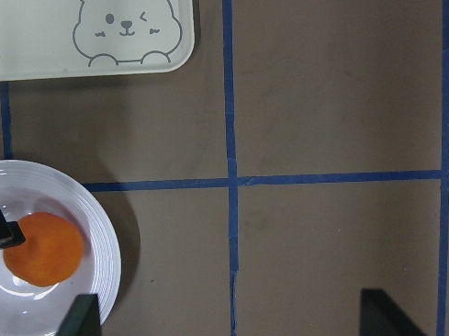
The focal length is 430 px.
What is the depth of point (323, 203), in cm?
47.9
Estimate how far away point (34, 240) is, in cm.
43.6
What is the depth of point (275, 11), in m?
0.457
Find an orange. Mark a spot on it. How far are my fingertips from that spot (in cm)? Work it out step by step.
Where the fingertips would meet: pixel (227, 300), depth ≈ 16.0 cm
Orange: pixel (48, 259), depth ≈ 43.8 cm
Forward = object depth − fingertip depth = 43.8 − 16.0 = 27.8 cm
Right of the fingertips ≈ -16.3 cm
Down from the fingertips ≈ 5.8 cm
Straight-line distance = √(forward² + right² + down²) = √(27.8² + (-16.3)² + 5.8²) = 32.7 cm
